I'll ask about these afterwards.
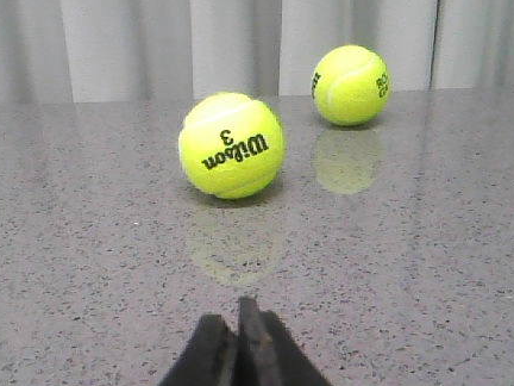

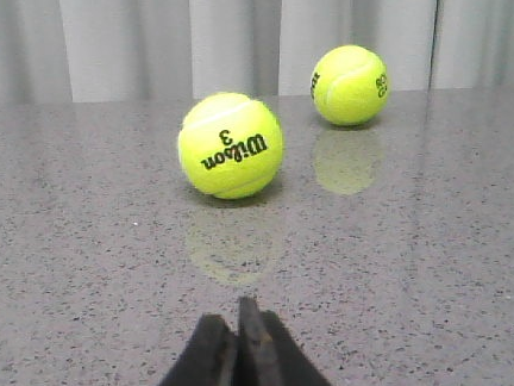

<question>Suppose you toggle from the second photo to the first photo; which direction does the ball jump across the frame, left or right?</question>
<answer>left</answer>
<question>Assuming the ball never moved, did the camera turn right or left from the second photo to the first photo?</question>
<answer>right</answer>
